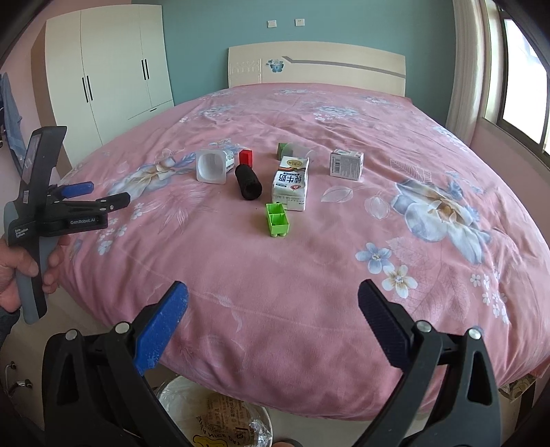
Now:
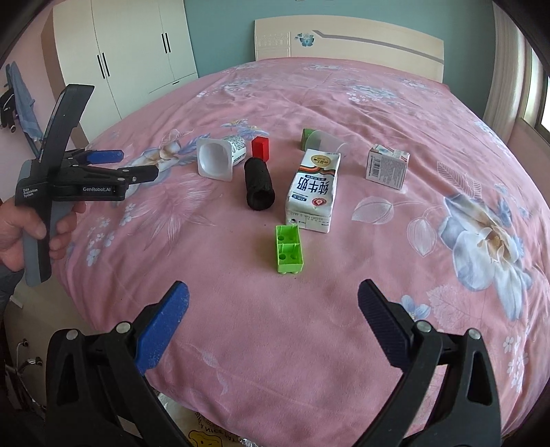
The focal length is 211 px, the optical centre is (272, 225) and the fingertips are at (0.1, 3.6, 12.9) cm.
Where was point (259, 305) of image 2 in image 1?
[260, 257]
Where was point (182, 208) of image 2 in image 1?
[187, 203]
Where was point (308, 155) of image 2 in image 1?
[284, 160]
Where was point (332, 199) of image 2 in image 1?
[304, 185]
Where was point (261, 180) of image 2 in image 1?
[251, 177]
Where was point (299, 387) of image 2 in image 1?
[301, 310]
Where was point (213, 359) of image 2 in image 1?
[228, 300]
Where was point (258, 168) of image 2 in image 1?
[247, 170]
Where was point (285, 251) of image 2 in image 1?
[274, 221]
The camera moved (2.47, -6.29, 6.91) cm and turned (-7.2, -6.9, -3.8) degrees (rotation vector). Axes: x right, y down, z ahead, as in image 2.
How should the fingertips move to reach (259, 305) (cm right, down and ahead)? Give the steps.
Match in image 1: (260, 257)
Lens distortion: small
With the camera's turn undone = (260, 257) rotated by (7.2, 6.9, 3.8) degrees = (284, 230)
Parallax in y = 230 - 305 = -75 px
Pixels from centre = 230 - 225 = 5 px
Depth = (focal length * move down - pixels from centre * move ahead) / parallax = (211 * (-6.29) - 5 * 6.91) / (-75) = (-1327.19 - 34.55) / (-75) = -1361.74 / (-75) = 18.2 cm
Right of the camera: about -1.2 cm
Down from the camera: about 7.3 cm
From the fingertips = (right, down, depth) - fingertips = (-1.2, 7.3, 18.2) - (0.1, 3.6, 12.9) = (-1.3, 3.7, 5.3) cm
Is that point where the fingertips would close? no
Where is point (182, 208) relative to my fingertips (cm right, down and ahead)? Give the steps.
Match in image 1: (187, 203)
Lens distortion: small
With the camera's turn undone = (187, 203) rotated by (7.2, 6.9, 3.8) degrees = (216, 172)
Parallax in y = 172 - 208 = -36 px
Pixels from centre = 172 - 225 = -53 px
Depth = (focal length * move down - pixels from centre * move ahead) / parallax = (211 * (-6.29) - (-53) * 6.91) / (-36) = (-1327.19 - (-366.23)) / (-36) = -960.96 / (-36) = 26.7 cm
Right of the camera: about -12.3 cm
Down from the camera: about -2.3 cm
From the fingertips = (right, down, depth) - fingertips = (-12.3, -2.3, 26.7) - (0.1, 3.6, 12.9) = (-12.4, -5.9, 13.8) cm
Is that point where the fingertips would close? no
